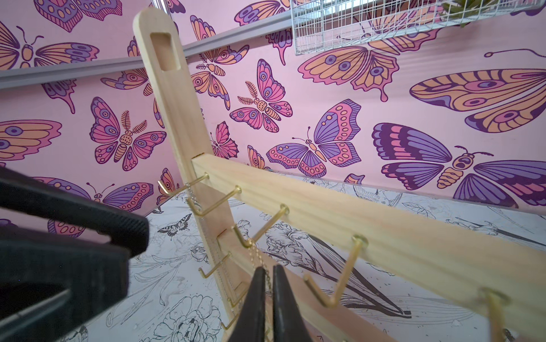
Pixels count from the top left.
**Question:** Which is nearer to the camera, would you say: pixel (259,151) or pixel (424,223)?
**Answer:** pixel (424,223)

**Question:** Give the depth of pixel (272,180) relative to the camera. (in centimetres) Digits only.
**Answer:** 11.9

**Question:** depth from camera for pixel (232,255)
(in centimetres) Digits only.
**Answer:** 19.6

